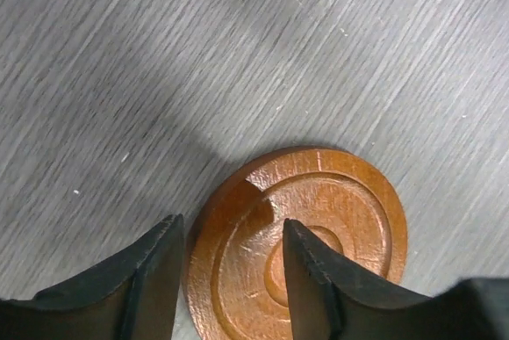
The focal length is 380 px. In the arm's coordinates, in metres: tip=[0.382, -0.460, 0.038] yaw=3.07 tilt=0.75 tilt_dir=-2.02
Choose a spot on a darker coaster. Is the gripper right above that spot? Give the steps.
Darker coaster: at (311, 184)
Spot straight below the gripper: (227, 220)
Offset right in the image ≈ 0.037 m
Offset up in the image ≈ 0.012 m
Image right, in the arm's axes = (cos(yaw), sin(yaw)) = (cos(3.07), sin(3.07)) = (-0.997, 0.072)
Image up, in the arm's axes = (-sin(yaw), cos(yaw)) = (-0.072, -0.997)
Move = offset right × image right + offset up × image up = 0.037 × (-0.997, 0.072) + 0.012 × (-0.072, -0.997) = (-0.038, -0.009) m
Goal = tip + move = (0.382, -0.460) + (-0.038, -0.009) = (0.344, -0.469) m
Distance to move = √((-0.038)² + (-0.009)²) = 0.039 m
Lined up (within 0.02 m)? 0.039 ≥ 0.02, so no
